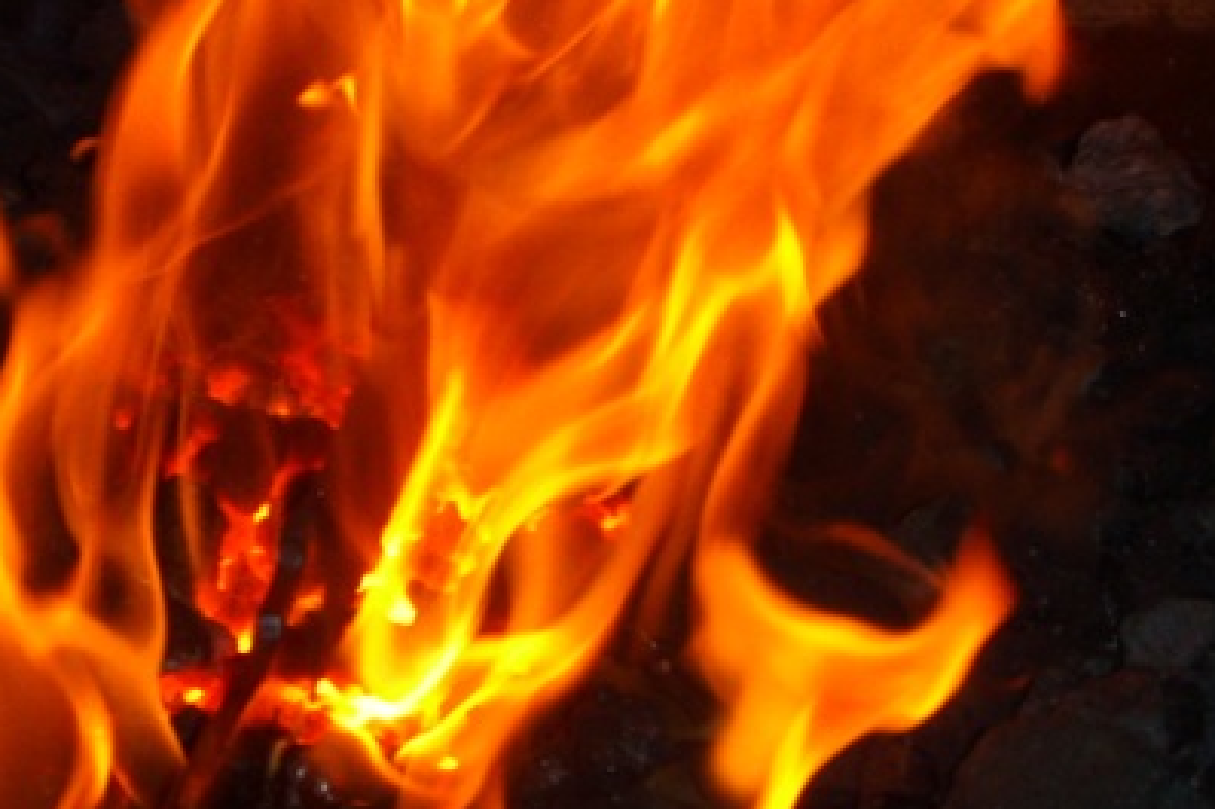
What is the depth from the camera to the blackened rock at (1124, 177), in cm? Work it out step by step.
Opposite edges: (1065, 186), (1200, 186)
Real span across the view ≈ 6.9 cm
Span in the image = 1200 - 1065 = 135 px
Focal length ≈ 2360 px
Distance from the camera = focal length * real span / span in the image = 2360 * 6.9 / 135 = 120.6 cm
